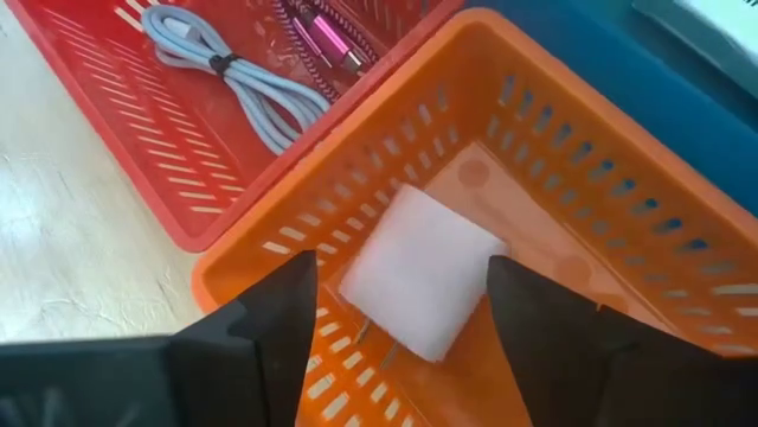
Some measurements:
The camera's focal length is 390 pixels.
is the white charger block thinner than 0.7 inches across No
What is the distance between the camera and the white charger block? A rough figure will do. Write numbers in words. Five inches
